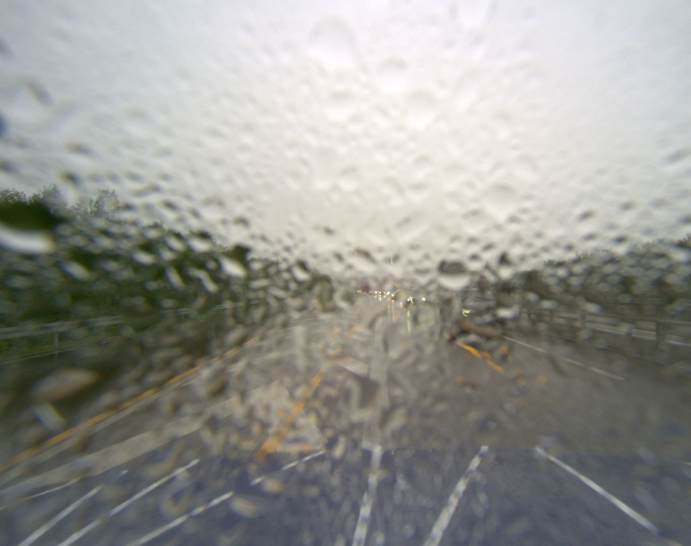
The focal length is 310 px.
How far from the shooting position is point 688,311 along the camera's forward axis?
11.1m

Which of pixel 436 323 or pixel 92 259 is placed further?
pixel 92 259

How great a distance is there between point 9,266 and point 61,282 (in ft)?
6.81

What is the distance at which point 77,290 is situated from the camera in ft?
53.2

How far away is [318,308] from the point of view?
30.2m

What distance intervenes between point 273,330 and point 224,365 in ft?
21.7

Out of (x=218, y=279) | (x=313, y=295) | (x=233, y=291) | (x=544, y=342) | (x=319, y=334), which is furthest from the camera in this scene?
(x=313, y=295)

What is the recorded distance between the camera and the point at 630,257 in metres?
42.8

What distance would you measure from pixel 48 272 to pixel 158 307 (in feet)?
23.7

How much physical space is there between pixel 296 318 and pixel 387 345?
37.1 ft

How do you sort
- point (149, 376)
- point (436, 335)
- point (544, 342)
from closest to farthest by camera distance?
point (149, 376) → point (544, 342) → point (436, 335)

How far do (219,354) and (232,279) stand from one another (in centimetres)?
3238

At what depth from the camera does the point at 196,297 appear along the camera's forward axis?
27.6 m

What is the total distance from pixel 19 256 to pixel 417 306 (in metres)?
24.5

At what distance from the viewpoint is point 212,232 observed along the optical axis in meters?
37.2

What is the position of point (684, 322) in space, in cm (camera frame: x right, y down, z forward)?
(1438, 208, 1129)

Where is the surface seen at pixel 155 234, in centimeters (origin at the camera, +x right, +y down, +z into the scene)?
(-1451, -292, 2624)

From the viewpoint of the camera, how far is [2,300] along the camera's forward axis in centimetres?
1326

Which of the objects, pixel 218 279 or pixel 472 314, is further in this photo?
pixel 218 279

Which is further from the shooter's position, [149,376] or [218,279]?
[218,279]

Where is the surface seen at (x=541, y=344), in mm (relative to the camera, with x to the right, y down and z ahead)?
(6230, 2243, 8901)

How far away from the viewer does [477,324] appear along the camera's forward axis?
9946mm

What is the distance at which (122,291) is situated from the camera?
63.9ft
